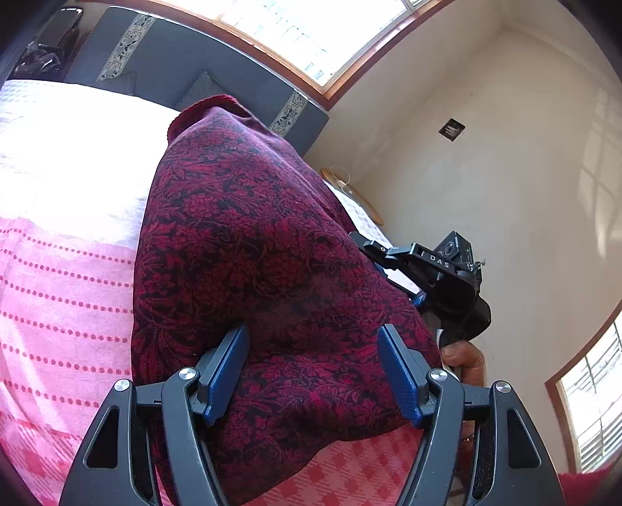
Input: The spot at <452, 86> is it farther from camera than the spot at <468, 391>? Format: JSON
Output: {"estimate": true}
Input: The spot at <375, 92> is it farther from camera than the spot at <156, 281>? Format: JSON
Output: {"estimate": true}
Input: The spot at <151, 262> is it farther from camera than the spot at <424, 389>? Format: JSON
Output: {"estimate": true}
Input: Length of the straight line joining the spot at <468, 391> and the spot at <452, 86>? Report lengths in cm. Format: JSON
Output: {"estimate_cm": 244.9}
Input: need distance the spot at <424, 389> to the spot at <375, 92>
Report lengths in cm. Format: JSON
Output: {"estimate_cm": 196.5}
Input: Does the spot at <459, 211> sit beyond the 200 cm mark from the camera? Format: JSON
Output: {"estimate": false}
